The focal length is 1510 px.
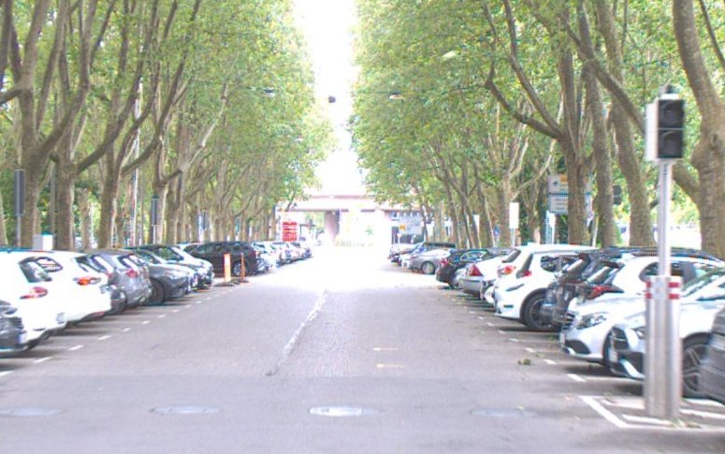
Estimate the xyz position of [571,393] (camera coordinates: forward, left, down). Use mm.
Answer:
(16065, -2226, 1691)

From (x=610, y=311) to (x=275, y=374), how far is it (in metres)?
4.31

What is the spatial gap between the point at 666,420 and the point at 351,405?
3.05 metres

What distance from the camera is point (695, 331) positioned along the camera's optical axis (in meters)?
16.2

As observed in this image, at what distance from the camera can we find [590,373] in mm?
18774

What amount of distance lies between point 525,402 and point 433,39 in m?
39.2

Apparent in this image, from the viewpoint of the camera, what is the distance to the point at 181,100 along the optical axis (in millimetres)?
72251

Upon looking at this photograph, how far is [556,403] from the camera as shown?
1511 cm

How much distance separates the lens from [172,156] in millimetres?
76585

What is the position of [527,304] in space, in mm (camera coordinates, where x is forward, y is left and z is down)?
(29014, -3160, 1419)

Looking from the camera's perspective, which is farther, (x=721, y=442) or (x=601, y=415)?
(x=601, y=415)

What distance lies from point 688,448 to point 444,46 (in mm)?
51022

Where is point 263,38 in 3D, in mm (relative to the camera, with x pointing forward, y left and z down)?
(62082, 4074, -7350)

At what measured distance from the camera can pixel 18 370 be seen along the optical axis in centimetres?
1924

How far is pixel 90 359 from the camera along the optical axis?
20.6 meters

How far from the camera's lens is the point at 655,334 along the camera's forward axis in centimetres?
1441

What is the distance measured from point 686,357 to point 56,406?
21.3 feet

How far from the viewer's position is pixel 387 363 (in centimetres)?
2007

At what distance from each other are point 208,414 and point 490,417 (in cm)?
260
